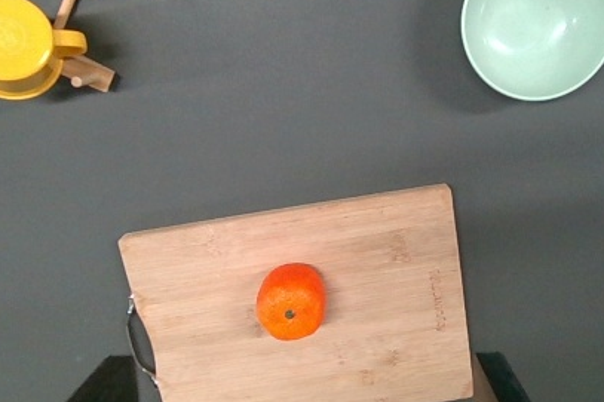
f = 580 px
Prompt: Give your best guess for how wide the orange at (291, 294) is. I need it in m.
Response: About 0.063 m, judging by the image.

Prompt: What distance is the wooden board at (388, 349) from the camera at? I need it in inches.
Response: It's 23.7 in away.

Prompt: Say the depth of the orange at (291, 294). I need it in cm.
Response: 52.6 cm, roughly.

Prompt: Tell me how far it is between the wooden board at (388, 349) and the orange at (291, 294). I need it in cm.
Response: 14.1 cm or so.

